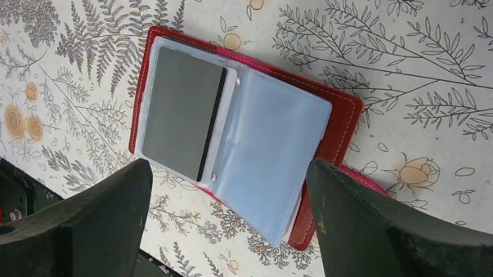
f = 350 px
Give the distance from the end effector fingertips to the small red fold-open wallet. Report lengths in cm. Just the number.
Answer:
8.4
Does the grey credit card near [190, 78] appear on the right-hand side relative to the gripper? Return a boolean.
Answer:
False
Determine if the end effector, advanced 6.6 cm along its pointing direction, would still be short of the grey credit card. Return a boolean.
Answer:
True
